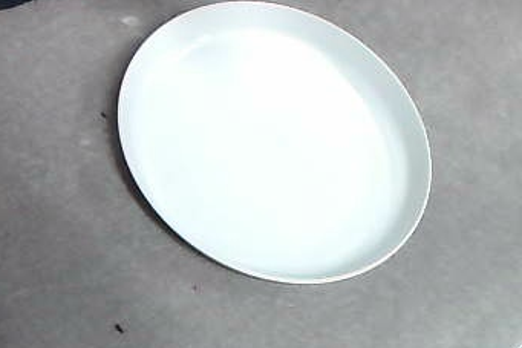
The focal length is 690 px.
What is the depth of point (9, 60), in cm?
37.8
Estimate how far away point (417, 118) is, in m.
0.45
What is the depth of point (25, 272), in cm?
33.7
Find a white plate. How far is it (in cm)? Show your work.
Position in the image: (276, 141)
Opposite edges: (135, 58), (414, 226)
Span in the image = sqrt((414 - 135)^2 + (226 - 58)^2) = 326 px
Physical span ≈ 18.7 cm
Depth = focal length * physical span / span in the image = 690 * 18.7 / 326 = 39.6 cm
